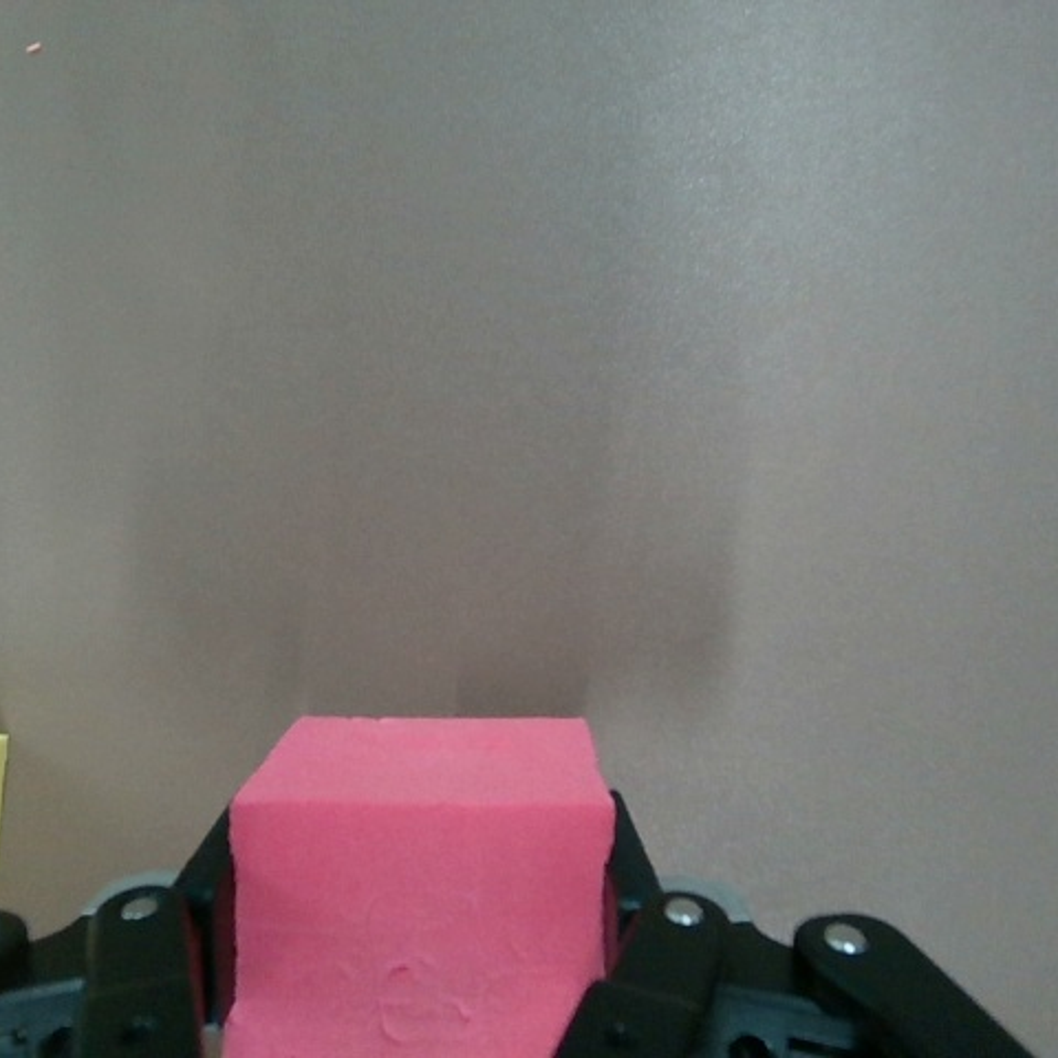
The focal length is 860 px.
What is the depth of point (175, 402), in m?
0.218
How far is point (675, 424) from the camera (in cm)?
20.4
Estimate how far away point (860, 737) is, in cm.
19.5
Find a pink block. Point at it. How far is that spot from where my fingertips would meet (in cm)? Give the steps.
Where the fingertips would meet: at (429, 861), depth ≈ 16.4 cm
Pink block: at (419, 858), depth ≈ 13.2 cm
Ahead = object depth - fingertip depth = 13.2 - 16.4 = -3.2 cm
Right of the fingertips ≈ 0.1 cm
Down from the fingertips ≈ -1.3 cm
Straight-line distance = √(ahead² + right² + down²) = √((-3.2)² + 0.1² + (-1.3)²) = 3.5 cm
